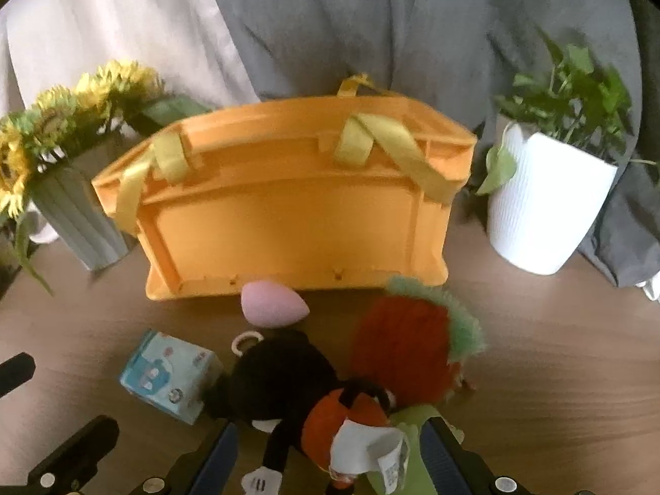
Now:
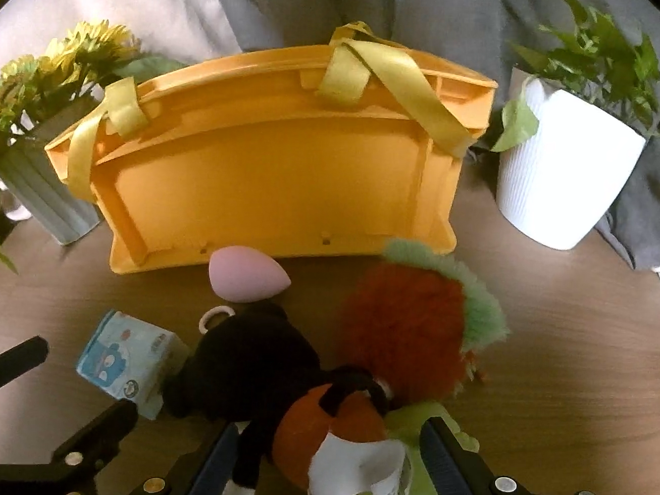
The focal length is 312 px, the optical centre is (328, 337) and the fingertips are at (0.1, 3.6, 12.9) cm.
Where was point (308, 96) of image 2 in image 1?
[325, 158]
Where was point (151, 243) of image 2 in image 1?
[185, 274]
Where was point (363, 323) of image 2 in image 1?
[370, 343]
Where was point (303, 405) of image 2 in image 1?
[325, 403]
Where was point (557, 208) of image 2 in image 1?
[541, 236]
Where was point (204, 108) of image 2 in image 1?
[238, 163]
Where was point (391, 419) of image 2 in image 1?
[393, 419]
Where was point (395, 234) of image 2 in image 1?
[395, 270]
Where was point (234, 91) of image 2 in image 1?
[263, 151]
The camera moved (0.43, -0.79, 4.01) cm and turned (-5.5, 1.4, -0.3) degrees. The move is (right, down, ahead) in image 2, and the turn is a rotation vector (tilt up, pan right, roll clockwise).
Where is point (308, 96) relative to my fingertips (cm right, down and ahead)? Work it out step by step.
Same point in image 1: (325, 158)
Lens distortion: too large to triangulate
Estimated depth ≈ 12.2 cm
Right of the camera ≈ -1.0 cm
Down from the camera ≈ -12.1 cm
Offset = (right, down, depth) - fingertips = (-1.0, -12.1, 12.2) - (0.1, 3.6, 12.9) = (-1.1, -15.7, -0.7) cm
If I closed now, would that point be between the fingertips? no
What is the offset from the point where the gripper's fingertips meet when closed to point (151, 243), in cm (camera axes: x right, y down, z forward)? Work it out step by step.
Same point in image 1: (185, 274)
Lens distortion: too large to triangulate
Estimated depth ≈ 21.4 cm
Right of the camera ≈ -14.3 cm
Down from the camera ≈ -7.6 cm
Offset = (right, down, depth) - fingertips = (-14.3, -7.6, 21.4) - (0.1, 3.6, 12.9) = (-14.4, -11.2, 8.5) cm
If I closed now, would that point be between the fingertips? no
